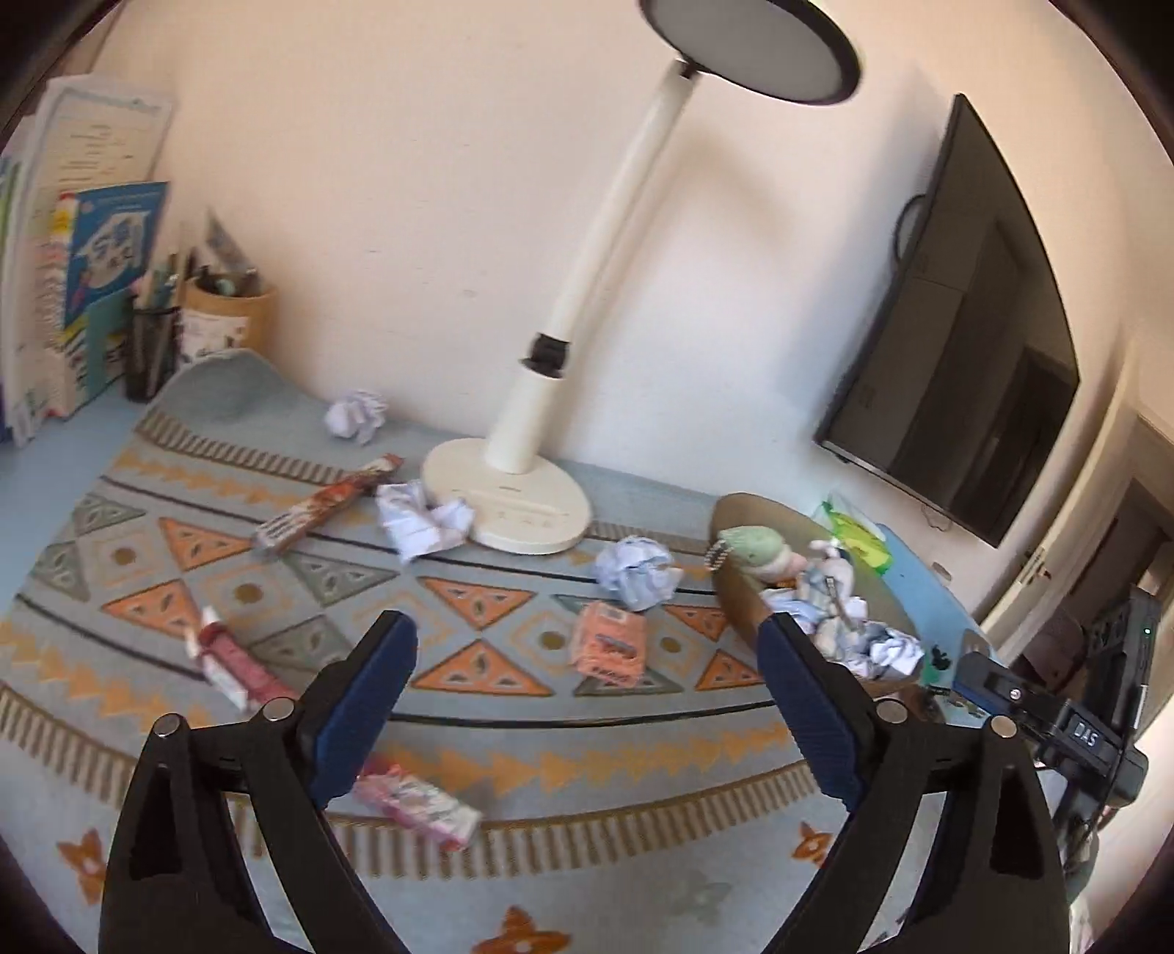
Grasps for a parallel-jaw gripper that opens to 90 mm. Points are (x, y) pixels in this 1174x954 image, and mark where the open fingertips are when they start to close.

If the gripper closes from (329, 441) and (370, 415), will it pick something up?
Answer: No

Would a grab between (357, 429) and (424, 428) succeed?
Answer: No

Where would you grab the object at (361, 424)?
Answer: [[319, 433], [387, 427]]

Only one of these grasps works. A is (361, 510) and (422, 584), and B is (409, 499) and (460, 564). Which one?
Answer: B

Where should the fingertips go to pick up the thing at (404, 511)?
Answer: [[362, 514], [478, 546]]

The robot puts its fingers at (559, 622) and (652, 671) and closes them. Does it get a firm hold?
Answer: Yes

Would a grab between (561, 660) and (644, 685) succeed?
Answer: Yes

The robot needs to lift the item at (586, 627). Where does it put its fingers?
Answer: [[562, 631], [647, 662]]

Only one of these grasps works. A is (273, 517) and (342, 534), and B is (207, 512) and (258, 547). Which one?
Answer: A

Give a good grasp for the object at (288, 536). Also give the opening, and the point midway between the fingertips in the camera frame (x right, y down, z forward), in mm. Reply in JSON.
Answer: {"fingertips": [[321, 486], [347, 536]], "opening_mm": 60, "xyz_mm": [-182, 15, 295]}

